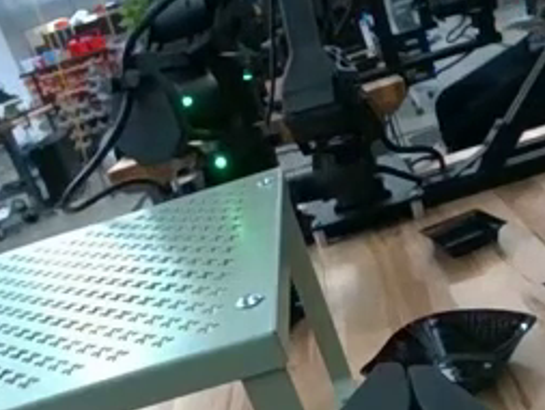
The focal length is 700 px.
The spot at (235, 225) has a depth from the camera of 37.2 centimetres.
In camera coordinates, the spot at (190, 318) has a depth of 26.4 centimetres.
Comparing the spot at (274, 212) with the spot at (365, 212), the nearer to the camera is the spot at (274, 212).
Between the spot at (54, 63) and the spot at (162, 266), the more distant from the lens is the spot at (54, 63).
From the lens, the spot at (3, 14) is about 458.6 centimetres away.
